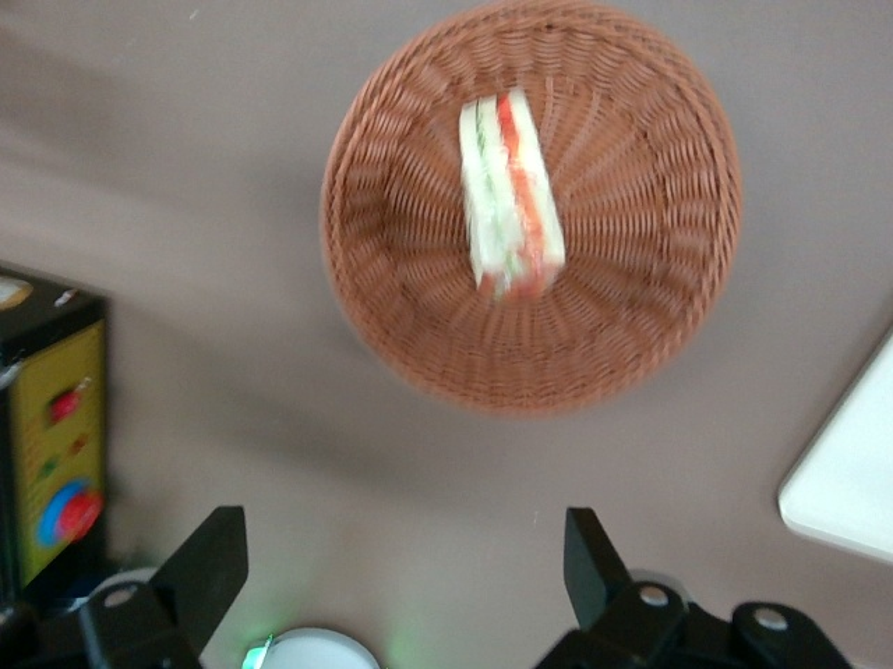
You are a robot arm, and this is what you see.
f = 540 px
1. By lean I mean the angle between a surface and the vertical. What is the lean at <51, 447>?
about 4°
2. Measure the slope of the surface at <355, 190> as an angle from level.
about 63°
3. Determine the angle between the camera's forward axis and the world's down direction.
about 22°
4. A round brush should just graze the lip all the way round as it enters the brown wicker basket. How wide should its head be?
about 274 mm
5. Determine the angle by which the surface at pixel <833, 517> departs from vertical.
about 89°
